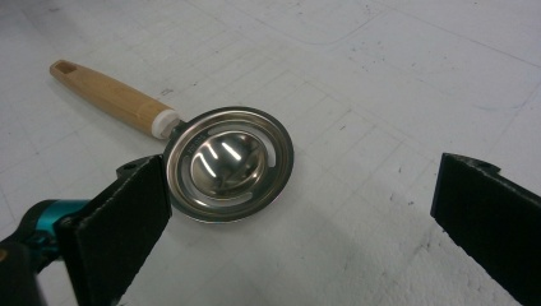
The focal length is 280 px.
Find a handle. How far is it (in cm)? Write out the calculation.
Position in the image: (120, 100)
Opposite edges: (106, 111), (121, 83)
Span in the image = sqrt((121 - 106)^2 + (111 - 83)^2) = 32 px
True span ≈ 2.1 cm
Depth = focal length * true span / span in the image = 280 * 2.1 / 32 = 18.4 cm
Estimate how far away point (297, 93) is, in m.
0.195
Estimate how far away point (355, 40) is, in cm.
22.9
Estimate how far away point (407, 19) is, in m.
0.245
